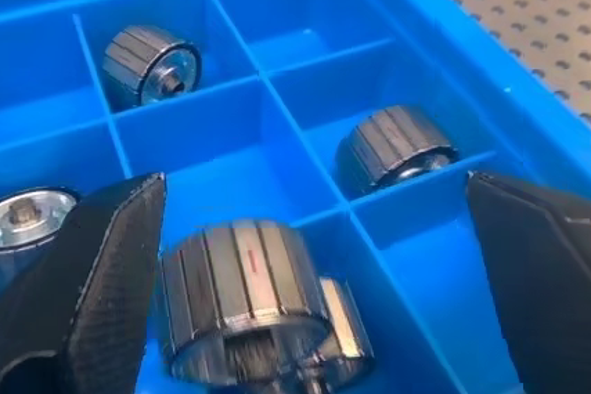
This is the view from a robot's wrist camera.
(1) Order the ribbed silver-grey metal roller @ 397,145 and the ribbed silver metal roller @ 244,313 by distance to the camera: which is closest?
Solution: ribbed silver metal roller
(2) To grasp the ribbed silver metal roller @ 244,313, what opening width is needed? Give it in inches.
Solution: 1.4
